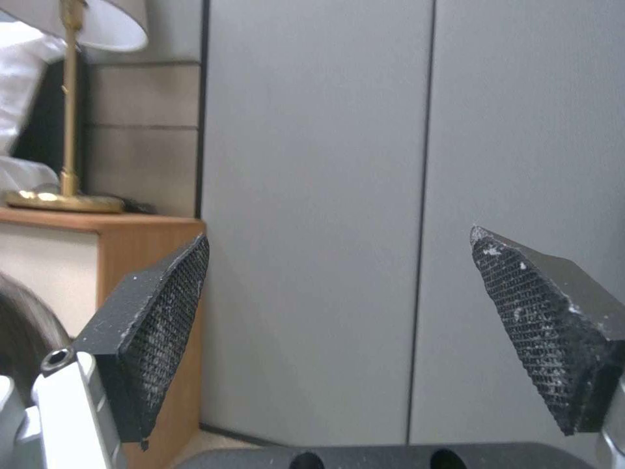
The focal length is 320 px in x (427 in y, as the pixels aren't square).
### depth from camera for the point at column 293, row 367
0.761 meters

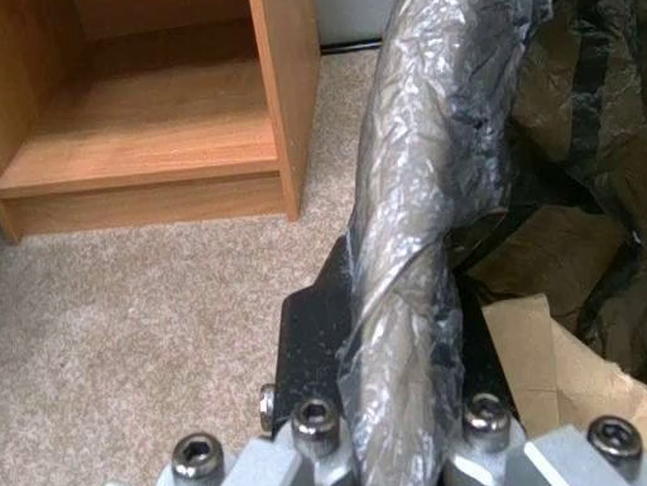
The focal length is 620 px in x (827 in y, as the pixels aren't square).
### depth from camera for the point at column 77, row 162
0.743 meters

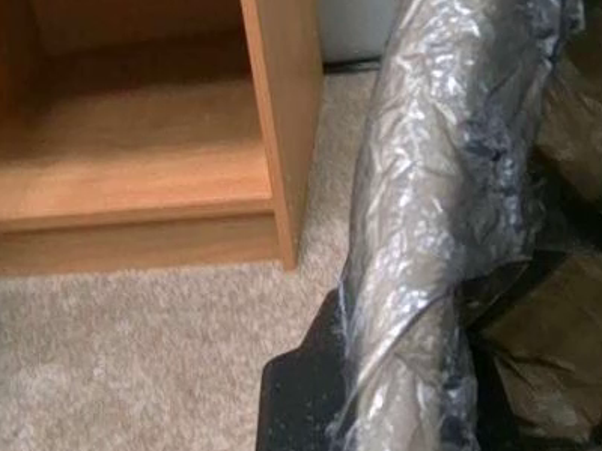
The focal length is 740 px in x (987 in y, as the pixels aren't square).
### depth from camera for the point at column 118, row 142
0.799 meters

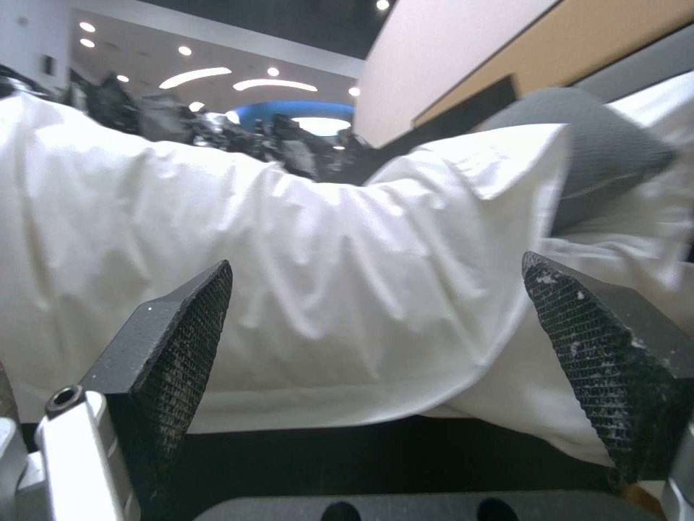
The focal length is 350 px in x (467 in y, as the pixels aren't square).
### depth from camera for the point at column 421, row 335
0.400 meters

